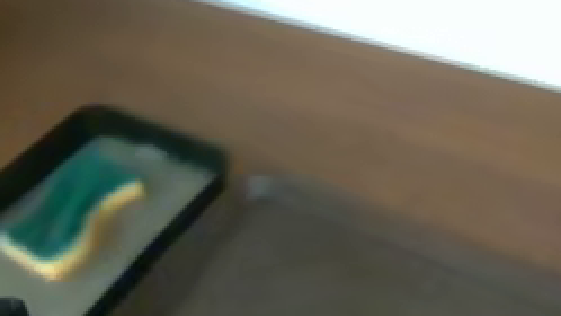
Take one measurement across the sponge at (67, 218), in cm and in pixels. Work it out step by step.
Real size ~ 11.8 cm
Edge pixels: (24, 266), (117, 165)
Apparent size = sqrt((117 - 24)**2 + (266 - 165)**2) = 137 px
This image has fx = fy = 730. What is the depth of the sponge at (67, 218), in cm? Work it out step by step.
Distance = focal length * real size / apparent size = 730 * 11.8 / 137 = 62.9 cm
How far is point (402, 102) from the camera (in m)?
0.77
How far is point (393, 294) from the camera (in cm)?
58.2
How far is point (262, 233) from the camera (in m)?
0.63
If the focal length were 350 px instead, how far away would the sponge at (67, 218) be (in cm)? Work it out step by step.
Distance = focal length * real size / apparent size = 350 * 11.8 / 137 = 30.1 cm
